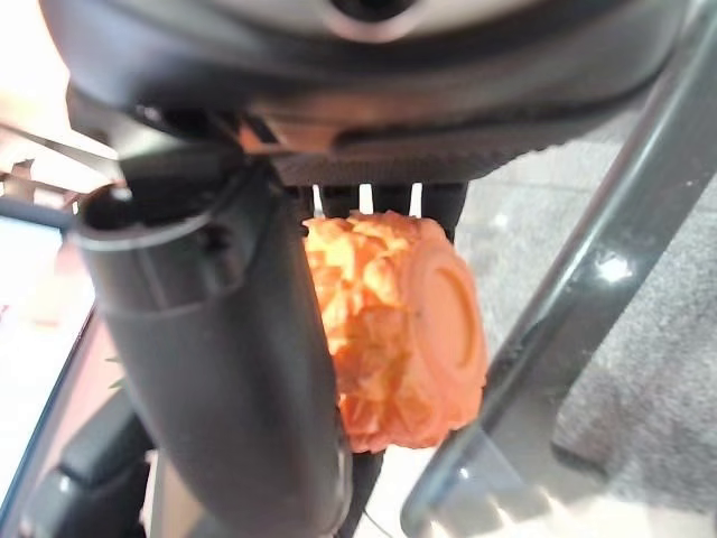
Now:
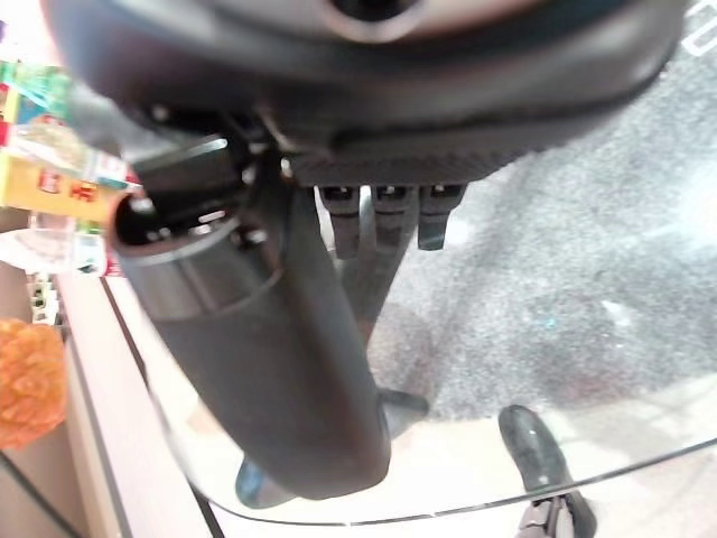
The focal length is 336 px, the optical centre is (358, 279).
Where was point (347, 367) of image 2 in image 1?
on the gripper
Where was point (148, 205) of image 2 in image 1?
on the gripper
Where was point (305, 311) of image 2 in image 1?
on the gripper
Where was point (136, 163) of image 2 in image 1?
moved
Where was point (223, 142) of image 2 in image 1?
moved
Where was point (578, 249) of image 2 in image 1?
out of view
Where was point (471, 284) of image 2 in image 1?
[686, 337]
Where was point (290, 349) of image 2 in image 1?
on the gripper
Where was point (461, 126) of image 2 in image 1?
on the gripper
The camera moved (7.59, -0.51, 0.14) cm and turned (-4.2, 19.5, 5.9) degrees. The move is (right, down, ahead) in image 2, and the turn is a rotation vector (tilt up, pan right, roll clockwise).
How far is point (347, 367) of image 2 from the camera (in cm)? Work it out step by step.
Same point in image 1: it moves with the camera, so can't triangulate
Depth by eye: about 7.8 cm
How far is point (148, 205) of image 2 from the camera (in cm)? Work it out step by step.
Same point in image 1: it moves with the camera, so can't triangulate
Depth by eye: about 5.4 cm
